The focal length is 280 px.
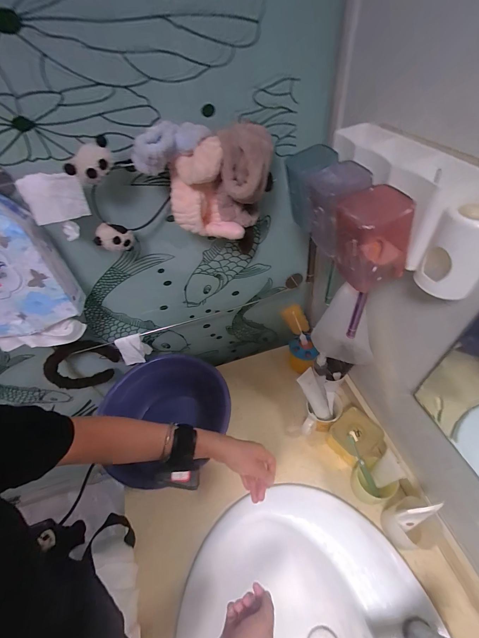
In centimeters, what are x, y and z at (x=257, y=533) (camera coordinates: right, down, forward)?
(3.9, 45.5, 58.9)

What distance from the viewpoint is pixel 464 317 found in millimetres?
367

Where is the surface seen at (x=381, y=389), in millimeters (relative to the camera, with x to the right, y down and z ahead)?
(333, 165, 648)

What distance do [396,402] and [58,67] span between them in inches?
33.37

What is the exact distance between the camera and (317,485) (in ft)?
2.048

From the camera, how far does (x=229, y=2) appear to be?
40.0 centimetres

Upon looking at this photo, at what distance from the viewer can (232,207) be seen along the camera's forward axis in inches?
20.38

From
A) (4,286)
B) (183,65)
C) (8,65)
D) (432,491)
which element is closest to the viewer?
(8,65)

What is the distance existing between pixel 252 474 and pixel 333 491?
262 millimetres

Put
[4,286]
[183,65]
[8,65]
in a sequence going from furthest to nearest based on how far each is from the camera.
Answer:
[4,286] → [183,65] → [8,65]

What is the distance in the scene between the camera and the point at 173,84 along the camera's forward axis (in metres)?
0.431

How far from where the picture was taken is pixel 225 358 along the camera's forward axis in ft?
3.060

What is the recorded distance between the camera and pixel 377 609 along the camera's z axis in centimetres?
49.1

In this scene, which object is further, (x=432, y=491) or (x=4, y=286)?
(x=432, y=491)

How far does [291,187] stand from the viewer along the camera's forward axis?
459 millimetres

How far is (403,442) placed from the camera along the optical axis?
61.8 centimetres

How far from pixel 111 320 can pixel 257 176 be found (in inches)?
19.48

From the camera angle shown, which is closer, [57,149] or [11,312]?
[57,149]

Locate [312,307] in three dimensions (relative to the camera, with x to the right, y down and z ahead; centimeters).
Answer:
(22.6, -3.4, 85.5)

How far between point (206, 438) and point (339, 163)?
0.462m

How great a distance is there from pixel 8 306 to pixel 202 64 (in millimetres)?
522

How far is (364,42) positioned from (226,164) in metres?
0.339

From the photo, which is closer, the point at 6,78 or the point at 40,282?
the point at 6,78
